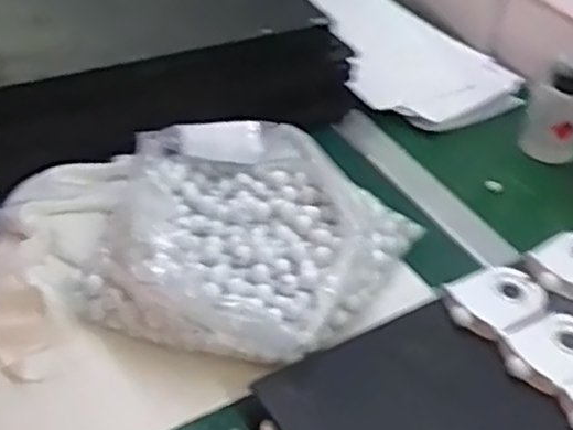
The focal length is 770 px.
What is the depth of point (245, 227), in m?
0.605
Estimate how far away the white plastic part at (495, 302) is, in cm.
63.0
